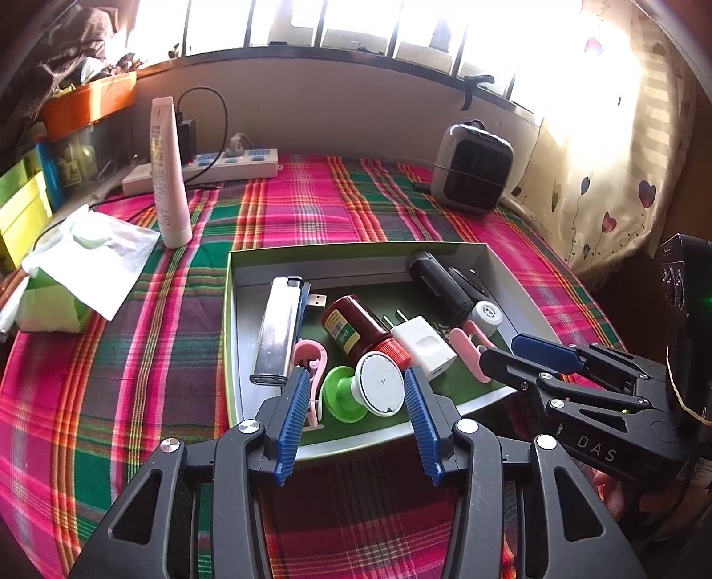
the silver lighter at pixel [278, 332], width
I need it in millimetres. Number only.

21

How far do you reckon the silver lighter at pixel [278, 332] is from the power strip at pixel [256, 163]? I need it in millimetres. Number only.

301

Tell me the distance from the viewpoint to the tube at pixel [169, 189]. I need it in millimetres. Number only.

183

